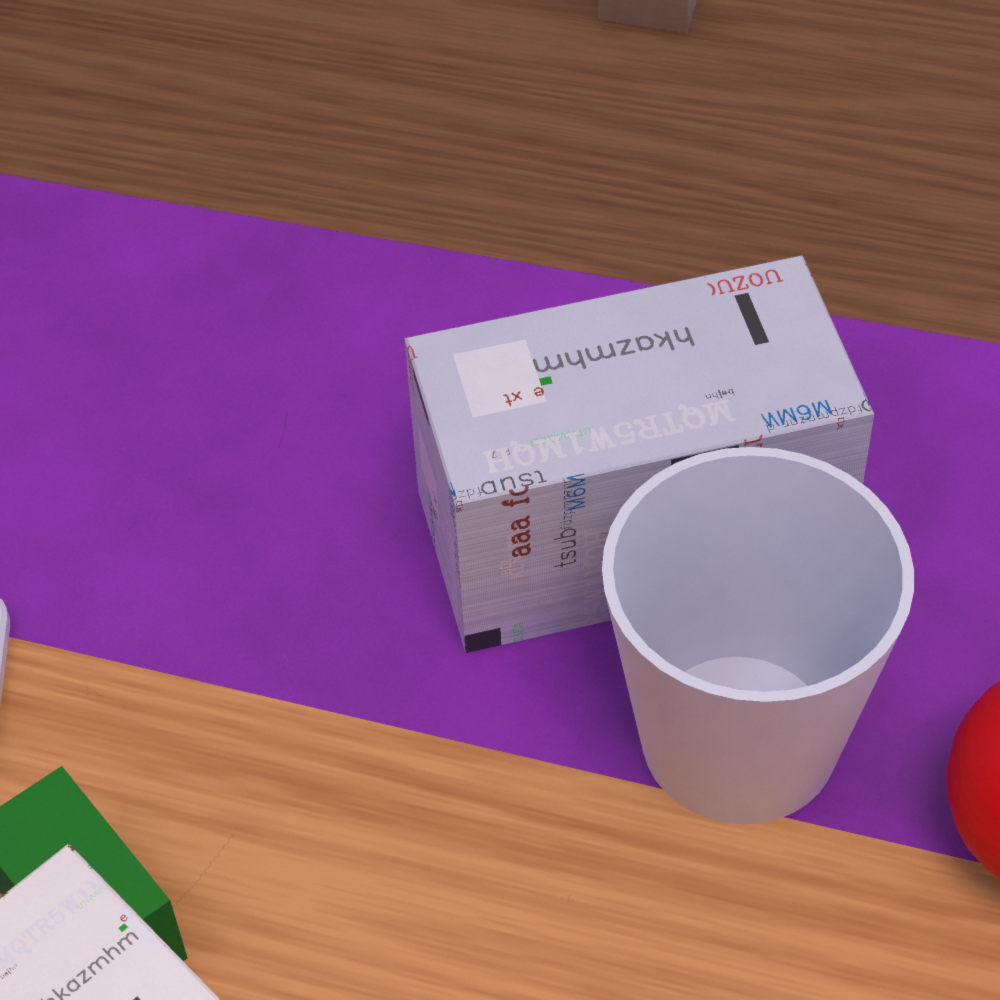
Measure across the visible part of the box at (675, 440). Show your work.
Real size ~ 14.4 cm
Edges: (421, 498), (866, 398)
Size in the image = sqrt((866 - 421)**2 + (498 - 398)**2) = 456 px
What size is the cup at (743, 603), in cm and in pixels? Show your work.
Real size ~ 10.7 cm
Edges: (657, 781), (814, 458)
Size in the image = sqrt((814 - 657)**2 + (781 - 458)**2) = 359 px
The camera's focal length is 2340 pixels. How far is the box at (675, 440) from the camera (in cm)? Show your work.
Depth = focal length * real size / size in the image = 2340 * 14.4 / 456 = 73.9 cm
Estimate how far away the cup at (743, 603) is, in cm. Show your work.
Depth = focal length * real size / size in the image = 2340 * 10.7 / 359 = 69.7 cm
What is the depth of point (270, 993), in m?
0.652
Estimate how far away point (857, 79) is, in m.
1.965
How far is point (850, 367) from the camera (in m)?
0.683
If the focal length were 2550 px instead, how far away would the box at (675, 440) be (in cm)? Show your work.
Depth = focal length * real size / size in the image = 2550 * 14.4 / 456 = 80.5 cm
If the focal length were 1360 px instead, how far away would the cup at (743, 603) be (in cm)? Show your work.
Depth = focal length * real size / size in the image = 1360 * 10.7 / 359 = 40.5 cm
